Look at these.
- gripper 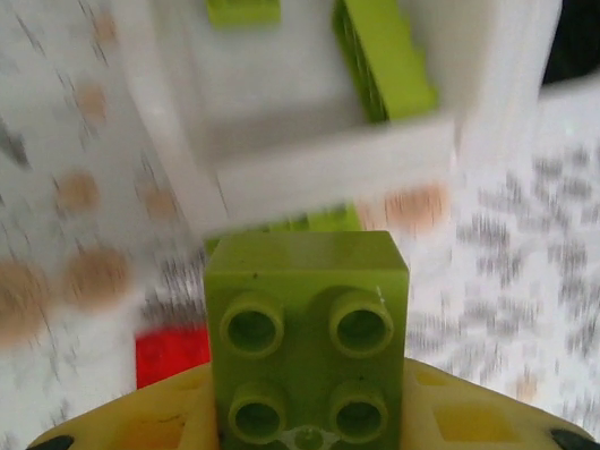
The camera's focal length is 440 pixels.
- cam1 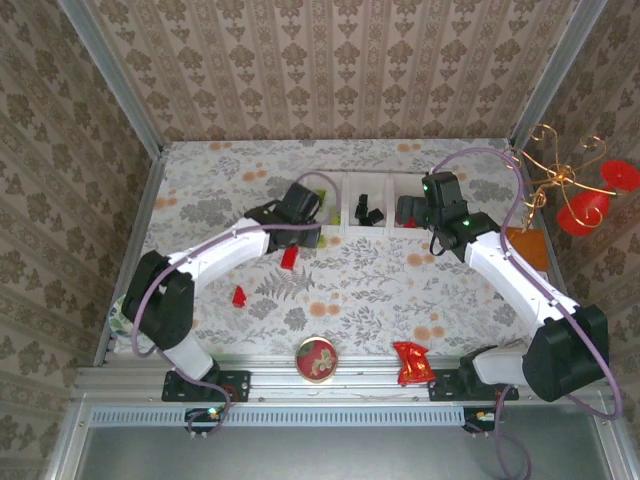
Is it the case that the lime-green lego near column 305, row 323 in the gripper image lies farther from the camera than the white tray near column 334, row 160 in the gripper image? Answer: nope
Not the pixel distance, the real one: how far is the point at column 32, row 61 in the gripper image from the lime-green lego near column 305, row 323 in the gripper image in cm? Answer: It comes to 20.5 centimetres.
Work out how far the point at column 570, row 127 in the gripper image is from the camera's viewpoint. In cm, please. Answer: 17.1 centimetres or so.
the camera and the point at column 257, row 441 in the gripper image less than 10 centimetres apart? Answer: yep
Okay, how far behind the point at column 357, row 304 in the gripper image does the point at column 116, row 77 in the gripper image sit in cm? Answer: 13.8 centimetres more distance.
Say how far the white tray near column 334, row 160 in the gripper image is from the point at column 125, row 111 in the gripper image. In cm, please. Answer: 10.7 centimetres or so.
